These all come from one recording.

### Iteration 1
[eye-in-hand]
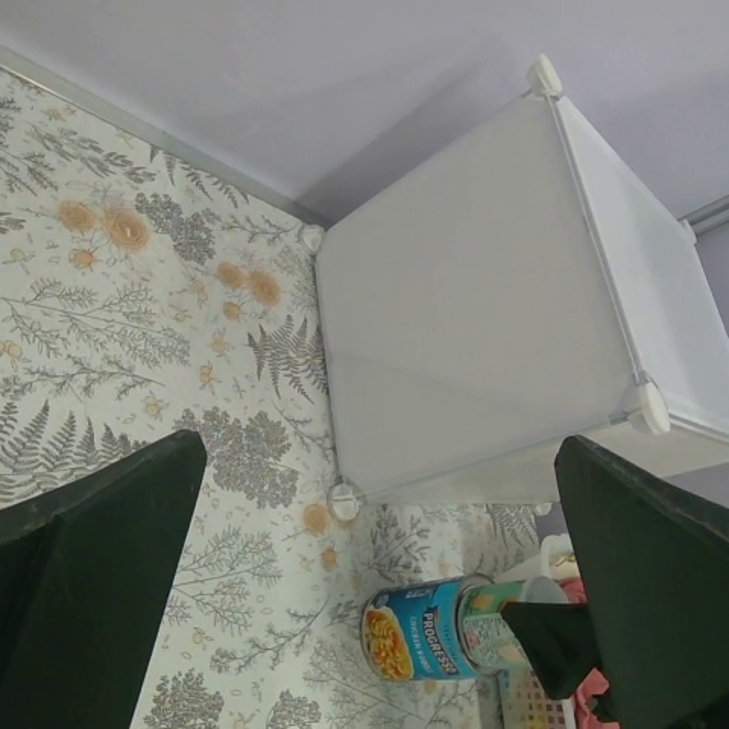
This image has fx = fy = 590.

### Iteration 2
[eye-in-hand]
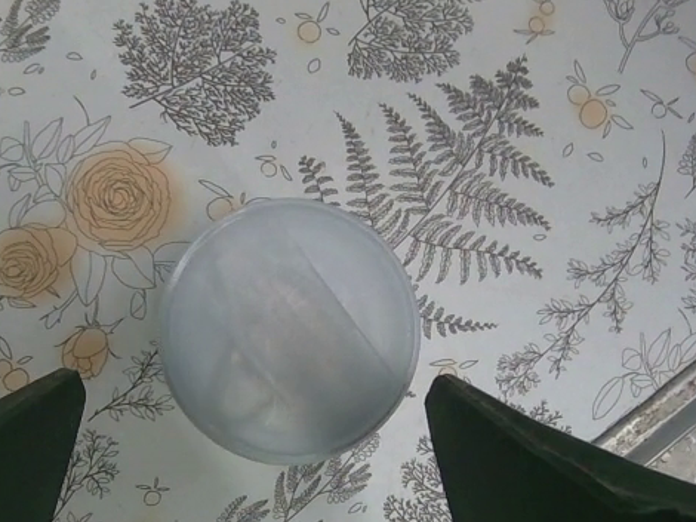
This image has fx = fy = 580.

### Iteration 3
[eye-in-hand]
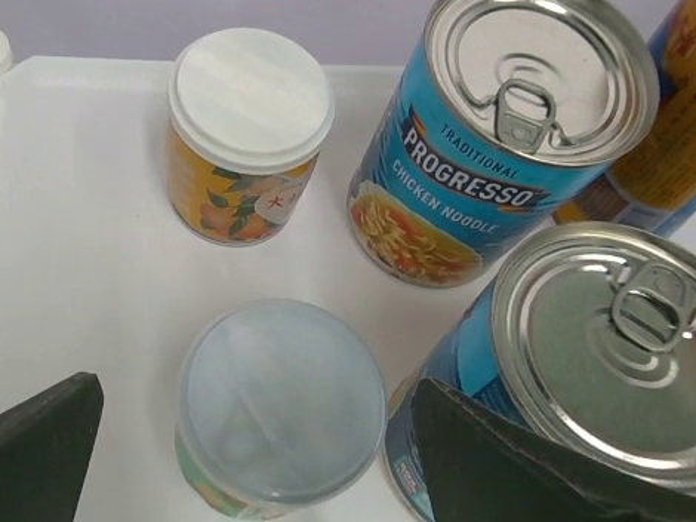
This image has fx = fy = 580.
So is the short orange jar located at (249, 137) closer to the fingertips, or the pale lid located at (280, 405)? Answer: The pale lid.
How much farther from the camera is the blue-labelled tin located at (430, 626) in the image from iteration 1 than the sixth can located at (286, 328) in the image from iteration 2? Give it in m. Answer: 0.350 metres.
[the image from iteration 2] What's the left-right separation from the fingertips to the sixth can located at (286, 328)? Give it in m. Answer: 0.010 metres right.
